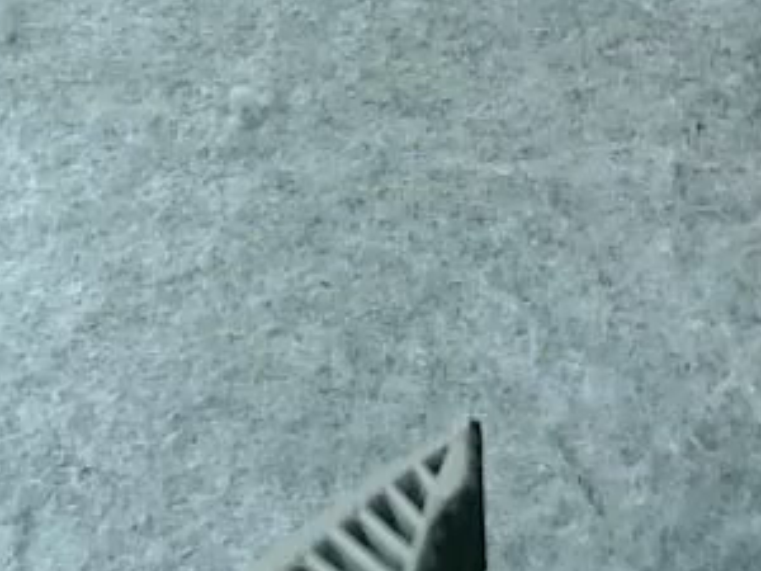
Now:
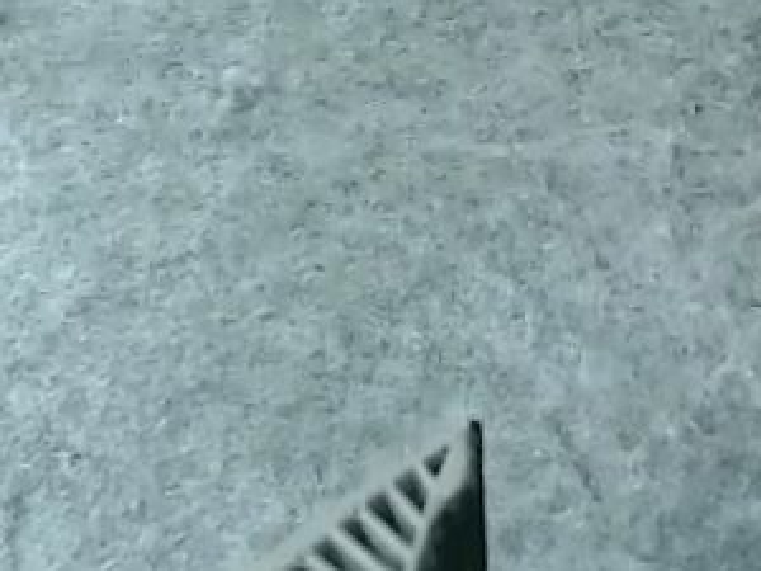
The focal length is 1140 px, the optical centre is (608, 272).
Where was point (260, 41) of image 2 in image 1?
[267, 61]
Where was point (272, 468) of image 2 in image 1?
[279, 482]
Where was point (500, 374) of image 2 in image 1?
[505, 389]
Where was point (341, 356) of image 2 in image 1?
[347, 372]
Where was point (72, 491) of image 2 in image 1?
[80, 505]
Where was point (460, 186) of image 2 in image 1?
[464, 203]
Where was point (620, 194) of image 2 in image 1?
[622, 211]
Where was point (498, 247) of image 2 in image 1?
[502, 264]
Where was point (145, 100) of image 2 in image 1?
[154, 118]
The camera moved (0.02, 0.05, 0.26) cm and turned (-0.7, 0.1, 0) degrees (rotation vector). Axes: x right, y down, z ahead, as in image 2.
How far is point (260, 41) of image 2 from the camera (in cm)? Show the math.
Same point in image 1: (267, 61)
Lens distortion: small
With the camera's turn undone = (267, 61) rotated by (0.7, -0.1, 0) degrees = (264, 46)
Parallax in y = 46 - 41 = 5 px, too small to triangulate
Estimated depth: about 25.3 cm
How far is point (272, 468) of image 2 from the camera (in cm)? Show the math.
Same point in image 1: (279, 482)
Lens distortion: small
With the camera's turn undone = (279, 482) rotated by (0.7, -0.1, 0) degrees = (278, 468)
Parallax in x = 278 - 272 = 6 px, too small to triangulate
Estimated depth: about 21.2 cm
